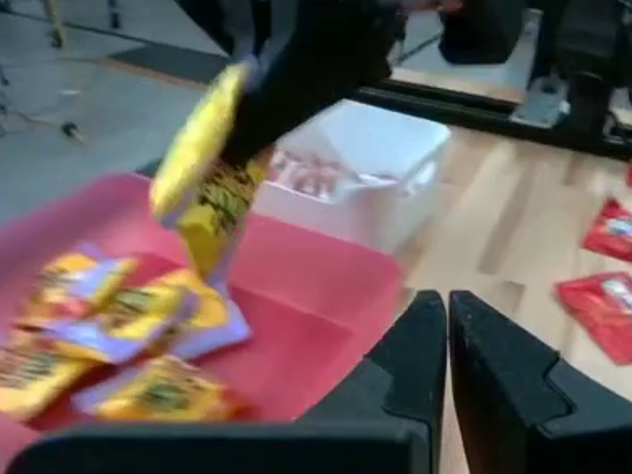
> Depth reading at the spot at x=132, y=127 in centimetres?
284.5
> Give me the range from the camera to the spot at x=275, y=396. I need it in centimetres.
33.1
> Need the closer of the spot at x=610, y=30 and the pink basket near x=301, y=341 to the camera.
pink basket near x=301, y=341
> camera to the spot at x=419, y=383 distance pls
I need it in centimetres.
6.6
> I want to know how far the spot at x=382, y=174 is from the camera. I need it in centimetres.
52.1
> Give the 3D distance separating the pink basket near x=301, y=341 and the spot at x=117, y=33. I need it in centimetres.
446.2
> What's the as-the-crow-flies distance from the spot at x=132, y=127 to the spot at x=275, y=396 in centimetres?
275.0
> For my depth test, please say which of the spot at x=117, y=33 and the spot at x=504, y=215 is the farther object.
spot at x=117, y=33
